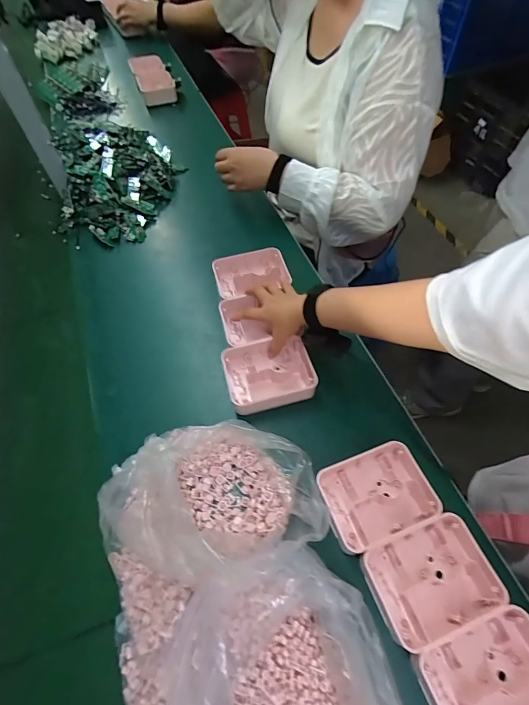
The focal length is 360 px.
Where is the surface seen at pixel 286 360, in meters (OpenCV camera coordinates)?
(0.035, 0.013, 0.574)

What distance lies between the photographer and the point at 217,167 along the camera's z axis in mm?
732

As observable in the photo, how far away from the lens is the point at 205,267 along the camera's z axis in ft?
2.391

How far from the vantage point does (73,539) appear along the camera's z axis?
51.6cm

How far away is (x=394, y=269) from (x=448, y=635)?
3.092 feet

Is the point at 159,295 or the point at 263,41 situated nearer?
the point at 159,295

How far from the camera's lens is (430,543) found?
1.436 feet

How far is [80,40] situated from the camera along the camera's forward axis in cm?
124.3

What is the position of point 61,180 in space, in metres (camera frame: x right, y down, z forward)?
(-0.445, -0.378, 0.789)

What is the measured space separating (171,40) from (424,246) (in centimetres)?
137.0

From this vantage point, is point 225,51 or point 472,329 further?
point 225,51

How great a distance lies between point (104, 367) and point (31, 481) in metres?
0.198

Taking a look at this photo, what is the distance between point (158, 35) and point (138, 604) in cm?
174.7

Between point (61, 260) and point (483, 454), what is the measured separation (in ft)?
4.318

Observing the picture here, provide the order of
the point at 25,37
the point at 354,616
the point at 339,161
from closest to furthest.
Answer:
the point at 354,616 < the point at 339,161 < the point at 25,37

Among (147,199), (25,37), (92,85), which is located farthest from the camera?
(25,37)

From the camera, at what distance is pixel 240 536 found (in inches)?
16.88

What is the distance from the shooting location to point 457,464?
1183mm

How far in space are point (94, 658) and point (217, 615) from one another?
338 mm

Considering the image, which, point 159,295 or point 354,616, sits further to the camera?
point 159,295

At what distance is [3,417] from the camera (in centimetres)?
54.9

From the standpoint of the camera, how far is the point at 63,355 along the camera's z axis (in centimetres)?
59.8

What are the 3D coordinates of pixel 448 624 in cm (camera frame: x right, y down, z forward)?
(19.9, 29.4, 38.8)
